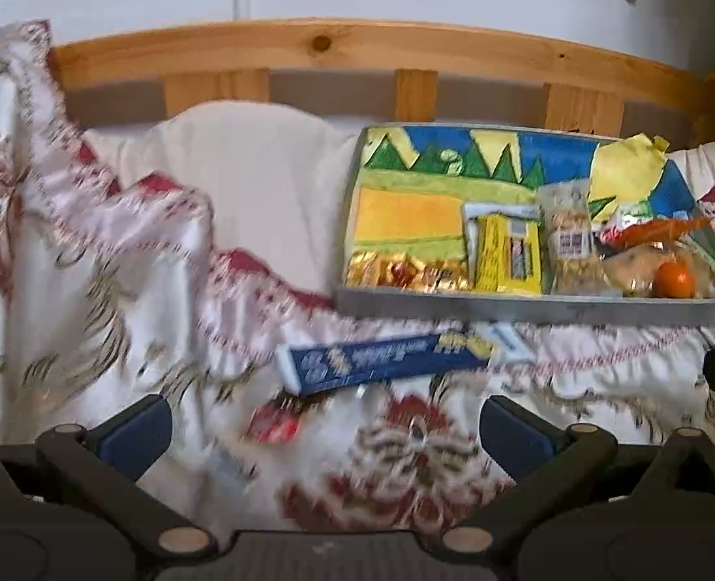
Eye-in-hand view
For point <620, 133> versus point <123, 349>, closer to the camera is point <123, 349>.
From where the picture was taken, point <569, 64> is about 19.3 in away.
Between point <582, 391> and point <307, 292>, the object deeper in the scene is point <307, 292>.
